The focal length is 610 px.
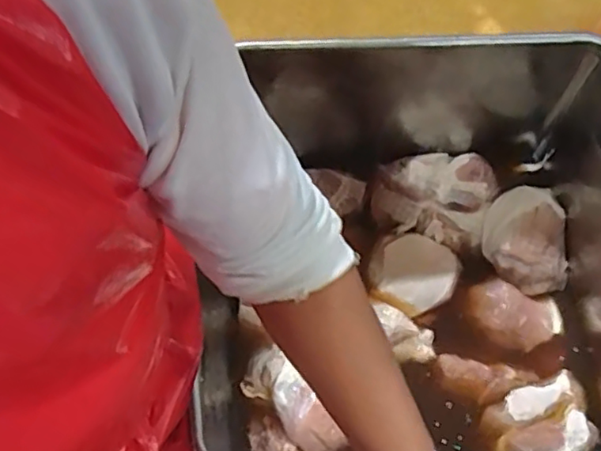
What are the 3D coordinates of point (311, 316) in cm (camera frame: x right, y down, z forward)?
(0.8, 6.6, 44.1)

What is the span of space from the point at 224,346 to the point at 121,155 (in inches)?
35.22

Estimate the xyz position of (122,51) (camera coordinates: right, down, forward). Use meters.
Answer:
(-0.073, -0.072, 0.256)

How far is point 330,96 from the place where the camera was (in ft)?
4.172

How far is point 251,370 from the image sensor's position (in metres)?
1.116

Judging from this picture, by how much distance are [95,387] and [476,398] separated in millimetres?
839

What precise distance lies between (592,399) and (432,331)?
302 mm

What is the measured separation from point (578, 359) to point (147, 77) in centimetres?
105.0

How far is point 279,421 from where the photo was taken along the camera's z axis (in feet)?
3.581

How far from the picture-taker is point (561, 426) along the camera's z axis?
3.439ft

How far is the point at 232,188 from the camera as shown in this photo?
0.360 meters

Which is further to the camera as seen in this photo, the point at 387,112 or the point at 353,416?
the point at 387,112

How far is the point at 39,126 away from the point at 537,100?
1212mm

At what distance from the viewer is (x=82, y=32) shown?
0.794 ft

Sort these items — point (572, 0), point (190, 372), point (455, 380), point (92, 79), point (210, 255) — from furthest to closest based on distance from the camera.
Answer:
point (572, 0) → point (455, 380) → point (190, 372) → point (210, 255) → point (92, 79)

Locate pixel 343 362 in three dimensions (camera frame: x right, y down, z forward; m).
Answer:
(0.032, 0.100, 0.443)

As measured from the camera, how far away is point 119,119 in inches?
10.56

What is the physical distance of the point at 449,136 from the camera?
4.070 feet

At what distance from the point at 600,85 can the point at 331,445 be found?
29.80 inches

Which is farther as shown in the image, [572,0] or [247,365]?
[572,0]

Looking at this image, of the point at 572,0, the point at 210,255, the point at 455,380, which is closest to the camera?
the point at 210,255

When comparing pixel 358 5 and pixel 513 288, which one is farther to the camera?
pixel 358 5

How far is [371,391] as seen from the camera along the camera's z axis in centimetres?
44.9
